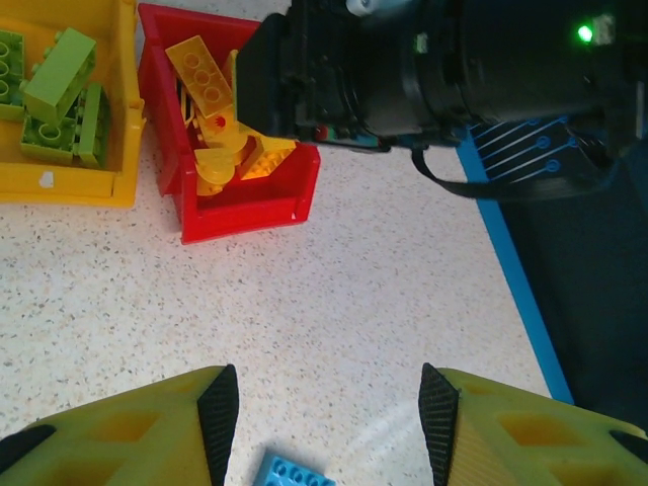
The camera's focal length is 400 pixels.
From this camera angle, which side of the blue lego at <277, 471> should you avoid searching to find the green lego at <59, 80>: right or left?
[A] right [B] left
[A]
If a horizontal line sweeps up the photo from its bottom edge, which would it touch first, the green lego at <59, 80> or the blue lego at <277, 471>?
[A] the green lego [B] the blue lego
[B]
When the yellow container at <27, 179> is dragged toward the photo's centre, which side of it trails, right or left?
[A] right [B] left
[B]
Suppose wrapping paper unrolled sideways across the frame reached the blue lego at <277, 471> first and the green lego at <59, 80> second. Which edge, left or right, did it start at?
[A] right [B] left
[A]
